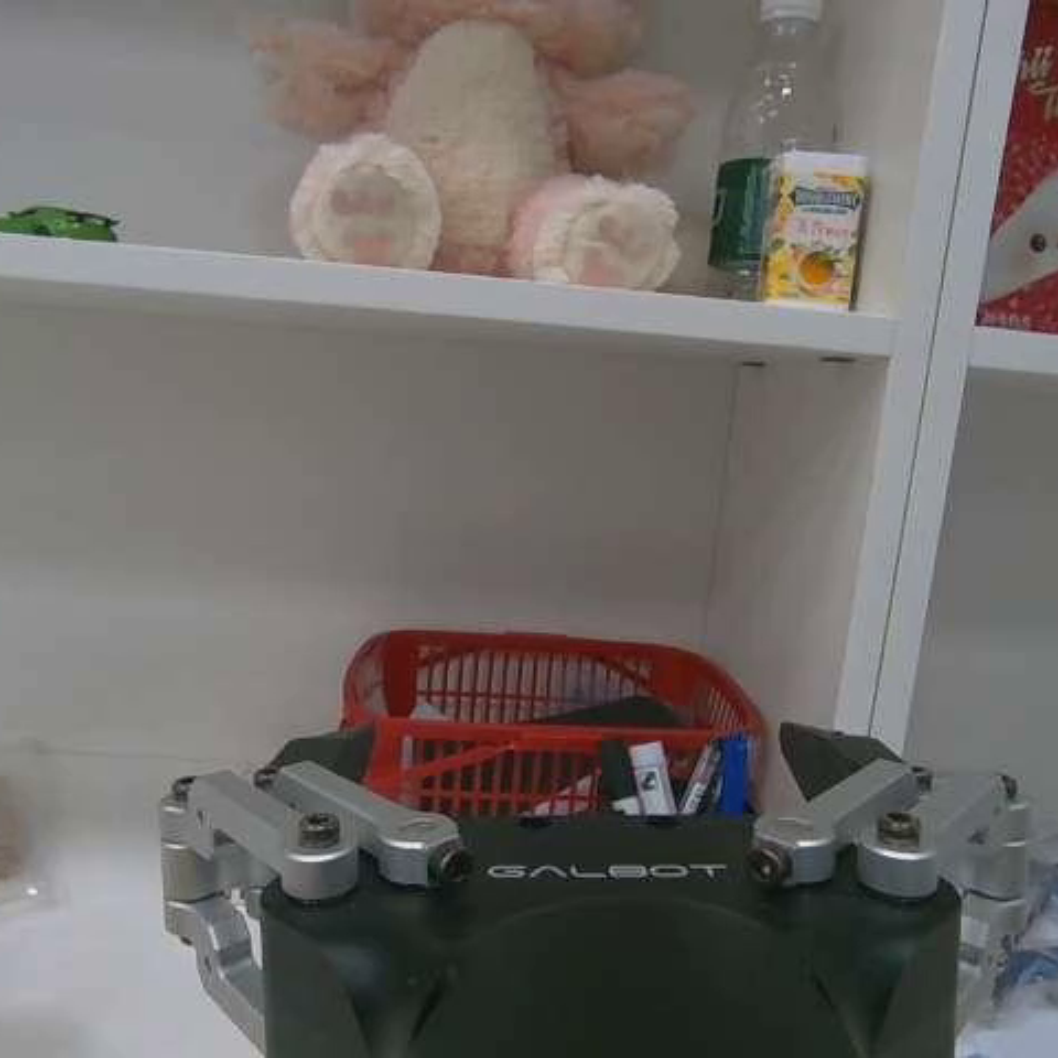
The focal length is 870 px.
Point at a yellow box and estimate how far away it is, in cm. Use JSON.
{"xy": [818, 188], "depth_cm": 42.6}
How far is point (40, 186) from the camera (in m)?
0.58
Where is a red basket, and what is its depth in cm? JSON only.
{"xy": [474, 761], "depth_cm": 47.6}
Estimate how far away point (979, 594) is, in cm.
68.4
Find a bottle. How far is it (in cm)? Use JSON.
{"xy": [783, 109], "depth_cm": 47.2}
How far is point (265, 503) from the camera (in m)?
0.63
